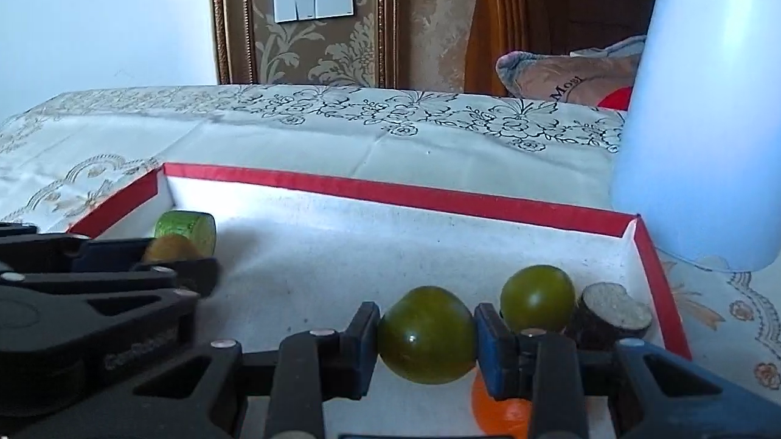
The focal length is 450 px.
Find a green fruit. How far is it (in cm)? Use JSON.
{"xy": [427, 337], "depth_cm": 12.2}
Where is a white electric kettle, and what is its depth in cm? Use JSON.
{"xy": [721, 148], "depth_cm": 22.9}
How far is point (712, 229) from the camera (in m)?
0.245
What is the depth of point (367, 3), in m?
0.930
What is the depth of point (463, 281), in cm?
23.4
